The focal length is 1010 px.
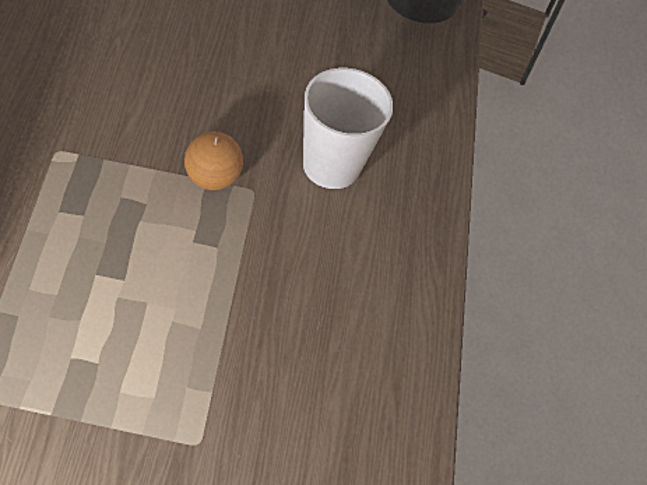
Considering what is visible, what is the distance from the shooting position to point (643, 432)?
193.7 cm

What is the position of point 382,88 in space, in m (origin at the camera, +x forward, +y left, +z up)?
(1.028, -0.059, 0.156)

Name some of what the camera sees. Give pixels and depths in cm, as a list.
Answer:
- cup (344, 112): 107.6 cm

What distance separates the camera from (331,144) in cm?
100.5

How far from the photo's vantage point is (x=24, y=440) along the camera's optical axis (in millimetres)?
879

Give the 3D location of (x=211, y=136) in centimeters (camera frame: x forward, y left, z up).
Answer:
(102.5, 11.4, 10.9)

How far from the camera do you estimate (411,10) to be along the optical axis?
122.3cm

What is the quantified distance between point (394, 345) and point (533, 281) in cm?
114.6

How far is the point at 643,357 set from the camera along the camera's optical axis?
2.026 m

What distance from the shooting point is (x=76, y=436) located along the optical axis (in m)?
0.889

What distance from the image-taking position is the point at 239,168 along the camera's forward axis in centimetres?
103.3

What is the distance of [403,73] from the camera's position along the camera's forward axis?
1188 mm
